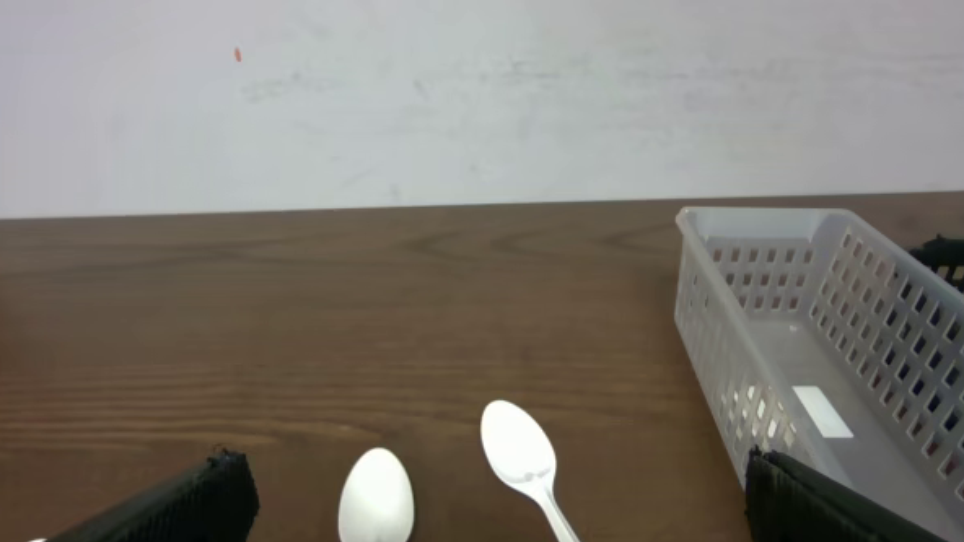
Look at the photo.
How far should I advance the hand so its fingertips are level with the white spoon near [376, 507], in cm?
Estimated 12.3 cm.

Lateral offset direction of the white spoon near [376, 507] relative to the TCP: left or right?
My answer: left.

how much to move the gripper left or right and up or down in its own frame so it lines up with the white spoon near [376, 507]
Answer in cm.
Move the gripper 6.0 cm left and 14.5 cm down.

